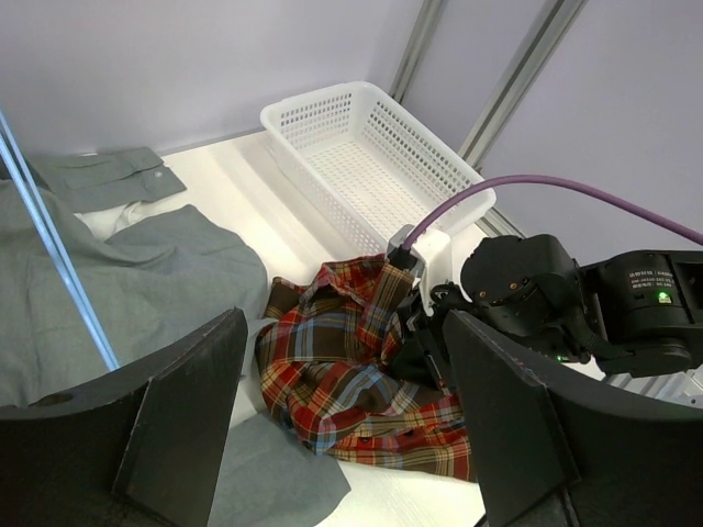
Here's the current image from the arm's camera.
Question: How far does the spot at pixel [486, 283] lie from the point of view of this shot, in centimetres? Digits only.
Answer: 30.0

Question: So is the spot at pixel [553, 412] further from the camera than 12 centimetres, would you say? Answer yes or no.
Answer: no

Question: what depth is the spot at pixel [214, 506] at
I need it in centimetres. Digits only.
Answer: 42.2

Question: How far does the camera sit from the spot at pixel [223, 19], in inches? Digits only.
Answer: 24.3

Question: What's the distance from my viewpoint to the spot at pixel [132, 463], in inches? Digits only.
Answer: 2.9

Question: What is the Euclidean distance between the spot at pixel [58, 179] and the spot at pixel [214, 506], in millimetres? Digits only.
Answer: 481

